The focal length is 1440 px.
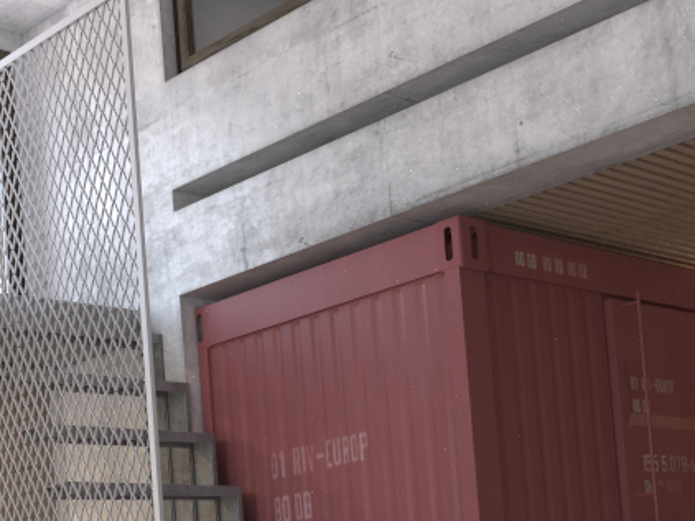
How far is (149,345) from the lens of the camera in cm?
611

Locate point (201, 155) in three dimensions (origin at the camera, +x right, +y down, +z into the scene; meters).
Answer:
(-0.74, -0.51, 7.68)

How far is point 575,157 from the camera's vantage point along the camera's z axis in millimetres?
5951

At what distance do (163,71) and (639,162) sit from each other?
2.95 meters

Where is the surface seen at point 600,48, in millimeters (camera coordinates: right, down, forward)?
(982, -803, 5804)

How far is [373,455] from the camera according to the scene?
6639mm

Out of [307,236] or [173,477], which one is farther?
[173,477]

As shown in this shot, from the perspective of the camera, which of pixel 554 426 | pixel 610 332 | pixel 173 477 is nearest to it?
pixel 554 426

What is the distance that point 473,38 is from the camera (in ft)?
20.8

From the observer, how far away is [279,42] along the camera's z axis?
731 centimetres

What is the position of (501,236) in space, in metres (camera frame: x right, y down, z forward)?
(0.69, -0.10, 6.60)

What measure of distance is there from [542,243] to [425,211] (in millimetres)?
626

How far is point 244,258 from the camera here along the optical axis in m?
7.32

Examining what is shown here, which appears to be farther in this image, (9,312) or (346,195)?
(9,312)

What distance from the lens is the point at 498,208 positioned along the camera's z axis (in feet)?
21.5

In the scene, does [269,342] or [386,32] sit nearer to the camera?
[386,32]

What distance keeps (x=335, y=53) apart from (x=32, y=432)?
2.25 meters

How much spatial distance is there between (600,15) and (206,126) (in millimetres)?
2383

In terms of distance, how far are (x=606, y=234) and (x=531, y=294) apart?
2.23ft

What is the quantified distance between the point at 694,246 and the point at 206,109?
2573 millimetres

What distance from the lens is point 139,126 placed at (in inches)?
320

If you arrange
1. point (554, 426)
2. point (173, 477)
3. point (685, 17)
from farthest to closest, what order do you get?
point (173, 477), point (554, 426), point (685, 17)

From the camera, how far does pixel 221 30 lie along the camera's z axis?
783 cm
